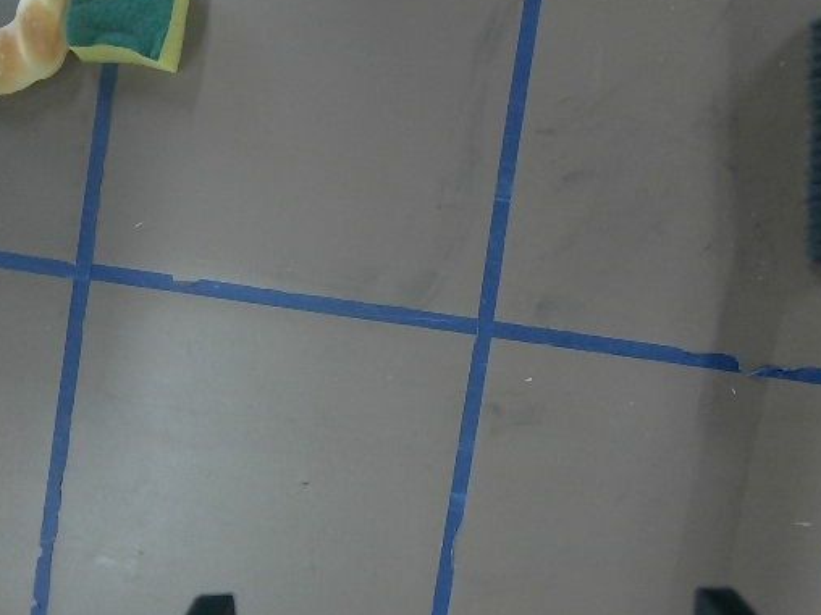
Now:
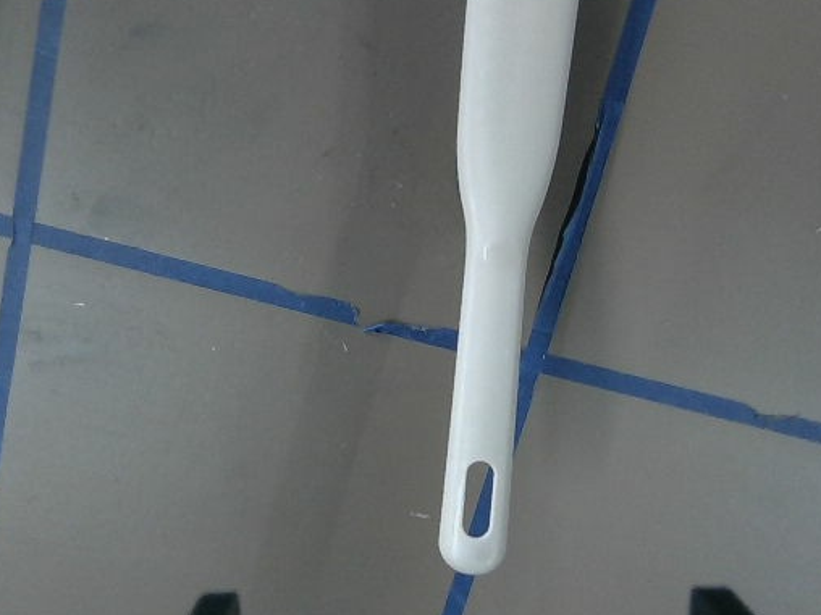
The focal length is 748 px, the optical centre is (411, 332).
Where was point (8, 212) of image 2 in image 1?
[474, 315]
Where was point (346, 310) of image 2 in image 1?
[732, 362]
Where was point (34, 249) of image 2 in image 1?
[493, 341]
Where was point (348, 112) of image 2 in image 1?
[721, 215]
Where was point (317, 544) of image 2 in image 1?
[722, 558]
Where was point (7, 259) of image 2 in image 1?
[473, 351]
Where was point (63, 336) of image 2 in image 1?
[515, 406]
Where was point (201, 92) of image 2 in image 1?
[614, 214]
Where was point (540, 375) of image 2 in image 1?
out of view
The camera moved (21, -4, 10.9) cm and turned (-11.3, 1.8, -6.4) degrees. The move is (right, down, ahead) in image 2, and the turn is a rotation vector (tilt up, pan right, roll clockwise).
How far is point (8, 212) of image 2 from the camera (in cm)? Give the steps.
In image 1: (474, 315)
Lens distortion: small
With the camera's turn undone = (474, 315) rotated by (11.3, -1.8, 6.4) degrees = (461, 171)
Parallax in x = 461 - 8 = 453 px
Pixels from centre = 461 - 411 = 50 px
Depth = (focal length * move right - pixels from centre * move ahead) / parallax = (748 * 21 - 50 * 10.9) / 453 = (15708 - 545) / 453 = 15163 / 453 = 33.5 cm
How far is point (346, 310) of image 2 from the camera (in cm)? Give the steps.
In image 1: (732, 362)
Lens distortion: small
With the camera's turn undone = (732, 362) rotated by (11.3, -1.8, 6.4) degrees = (710, 249)
Parallax in x = 710 - 346 = 364 px
Pixels from centre = 710 - 411 = 299 px
Depth = (focal length * move right - pixels from centre * move ahead) / parallax = (748 * 21 - 299 * 10.9) / 364 = (15708 - 3259.1) / 364 = 12448.9 / 364 = 34.2 cm
